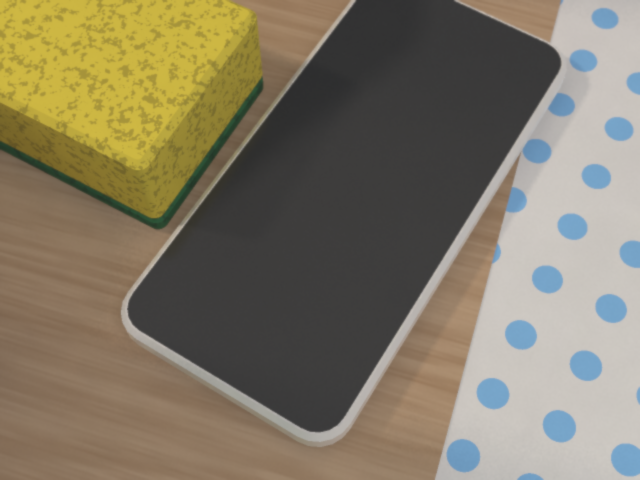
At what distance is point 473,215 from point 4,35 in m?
0.142

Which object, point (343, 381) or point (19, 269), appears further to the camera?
point (19, 269)

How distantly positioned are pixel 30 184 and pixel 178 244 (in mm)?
54

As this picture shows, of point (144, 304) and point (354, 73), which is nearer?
point (144, 304)

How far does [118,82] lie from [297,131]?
0.056 m

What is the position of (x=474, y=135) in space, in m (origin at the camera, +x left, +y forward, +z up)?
(-0.046, 0.300, 0.031)

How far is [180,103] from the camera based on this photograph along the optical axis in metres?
0.271

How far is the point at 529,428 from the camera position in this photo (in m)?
0.268

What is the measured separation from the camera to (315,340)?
0.887 feet

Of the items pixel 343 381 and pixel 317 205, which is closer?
pixel 343 381

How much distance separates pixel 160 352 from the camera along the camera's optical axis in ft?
0.889

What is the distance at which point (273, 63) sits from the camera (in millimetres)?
322

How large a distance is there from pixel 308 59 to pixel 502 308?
9.9cm

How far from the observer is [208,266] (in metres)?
0.281

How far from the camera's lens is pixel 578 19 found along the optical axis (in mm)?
330

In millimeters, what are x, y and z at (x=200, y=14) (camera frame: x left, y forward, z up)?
(34, 285, 64)

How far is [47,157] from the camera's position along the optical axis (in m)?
0.291

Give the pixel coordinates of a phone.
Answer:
[344,211]
